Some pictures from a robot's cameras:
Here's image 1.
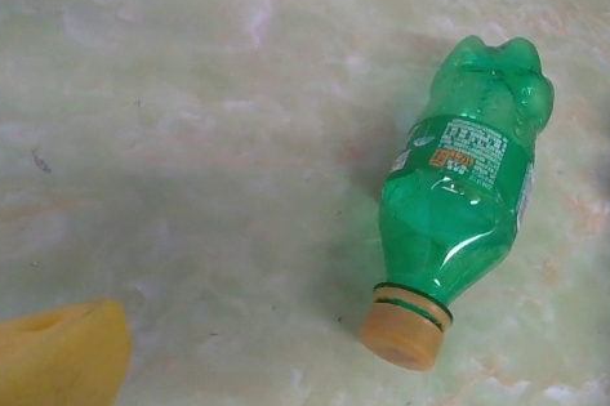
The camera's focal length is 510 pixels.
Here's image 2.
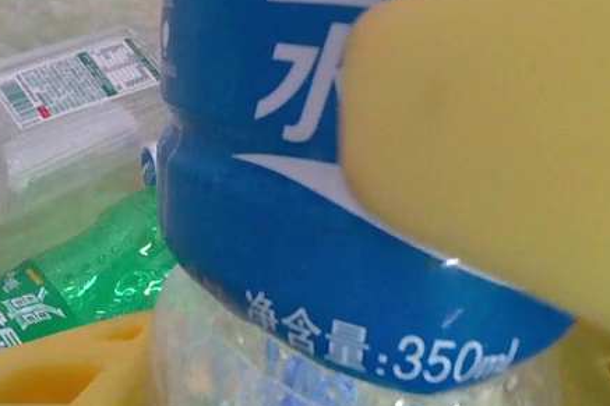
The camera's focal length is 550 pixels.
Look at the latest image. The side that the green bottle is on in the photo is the left.
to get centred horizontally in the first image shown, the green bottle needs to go left.
